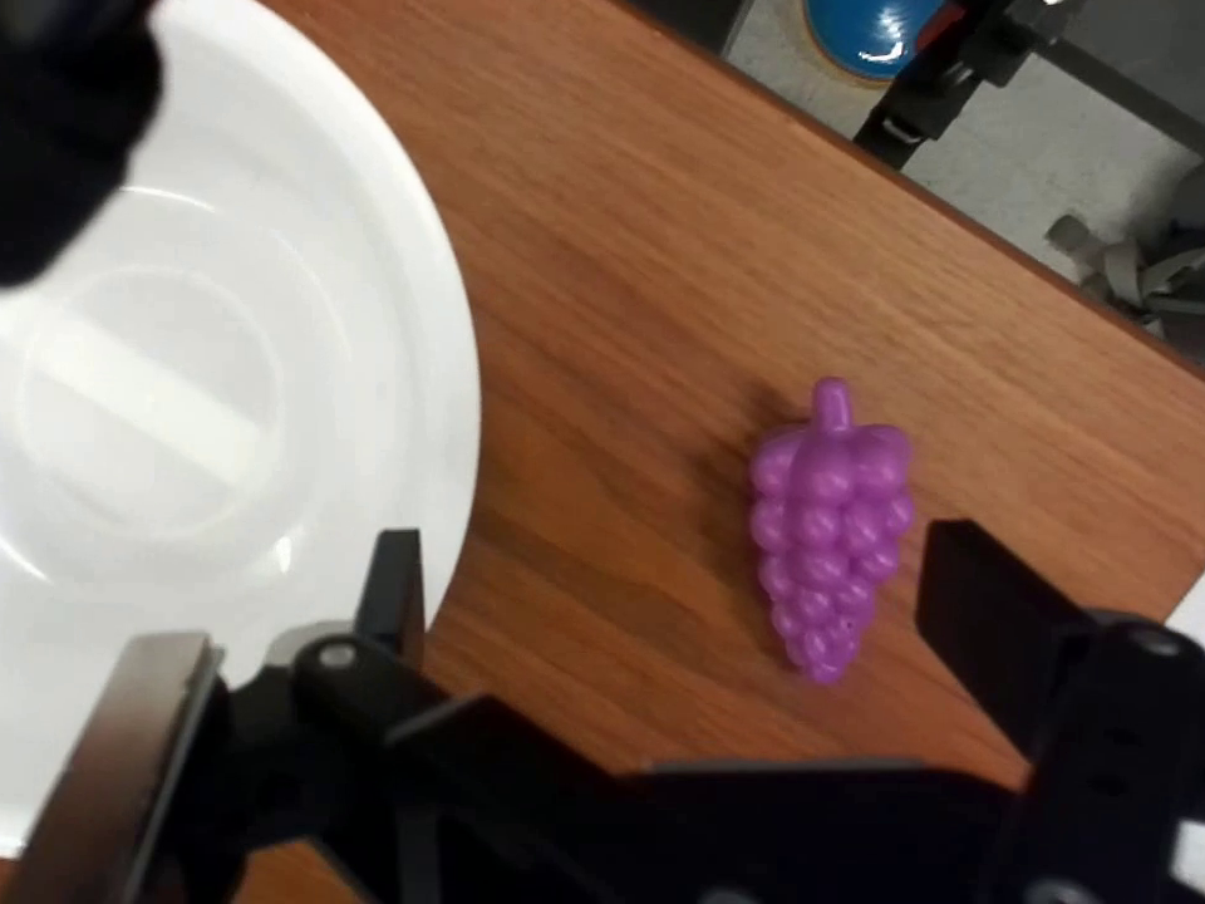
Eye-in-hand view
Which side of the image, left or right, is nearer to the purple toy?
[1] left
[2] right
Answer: 2
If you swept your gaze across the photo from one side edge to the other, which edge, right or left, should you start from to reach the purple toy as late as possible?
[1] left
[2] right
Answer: 1
